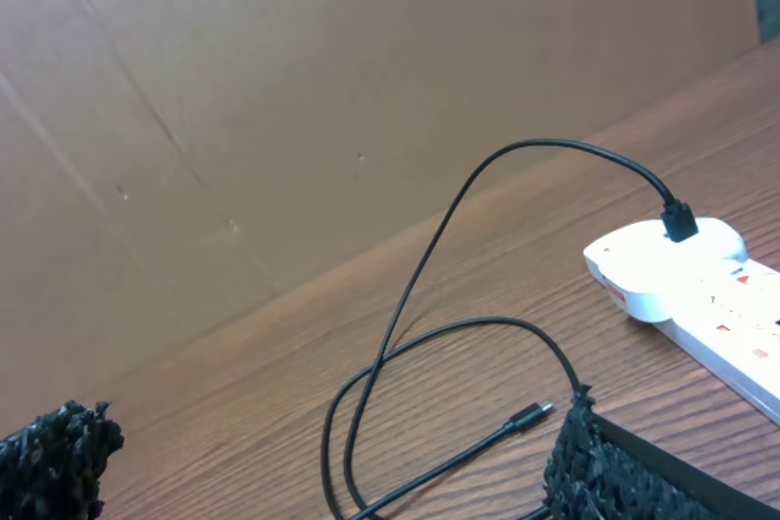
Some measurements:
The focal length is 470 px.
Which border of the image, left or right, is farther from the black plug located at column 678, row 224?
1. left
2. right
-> 1
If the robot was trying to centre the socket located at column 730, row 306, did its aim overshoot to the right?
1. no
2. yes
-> 1
